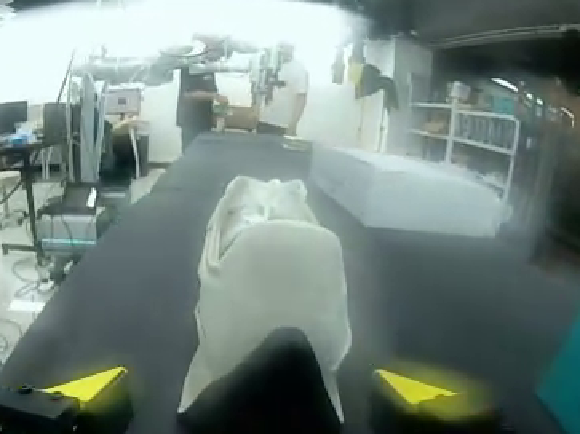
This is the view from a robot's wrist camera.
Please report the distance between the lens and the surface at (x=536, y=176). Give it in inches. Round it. The surface at (x=536, y=176) sits about 112 in away.
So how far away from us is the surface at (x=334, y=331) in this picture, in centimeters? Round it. It's roughly 15 cm from the lens.
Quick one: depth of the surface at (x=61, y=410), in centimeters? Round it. I'd say 6 cm.
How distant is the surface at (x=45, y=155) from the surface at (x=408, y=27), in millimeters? I get 5685 mm.
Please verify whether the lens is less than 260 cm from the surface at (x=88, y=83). yes
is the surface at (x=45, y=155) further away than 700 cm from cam no
